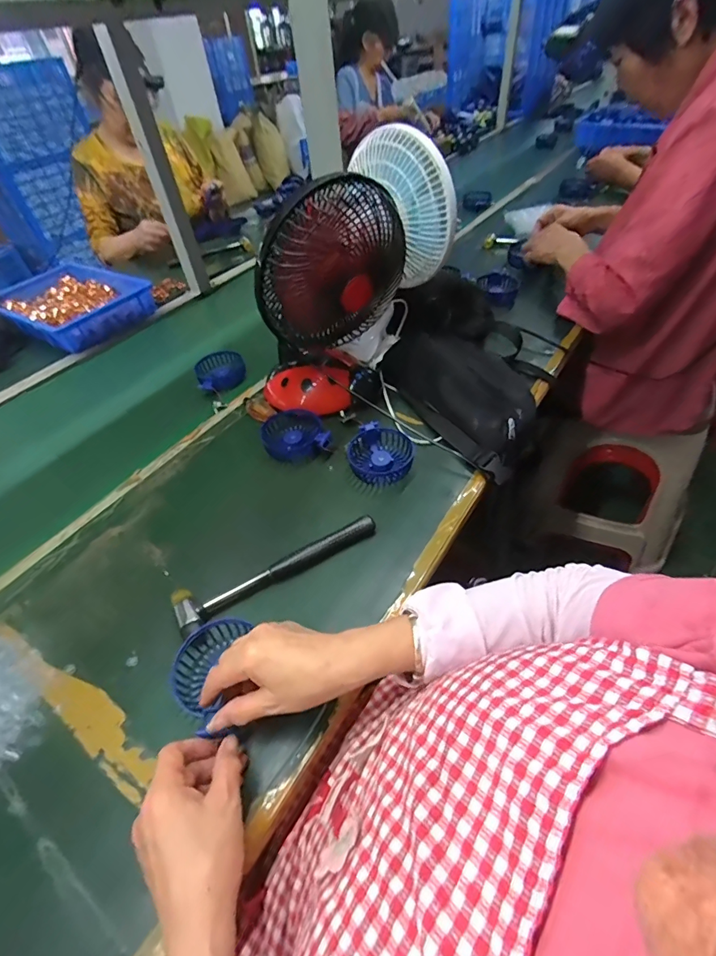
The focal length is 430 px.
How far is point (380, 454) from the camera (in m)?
0.590
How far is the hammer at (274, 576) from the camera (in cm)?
50.7
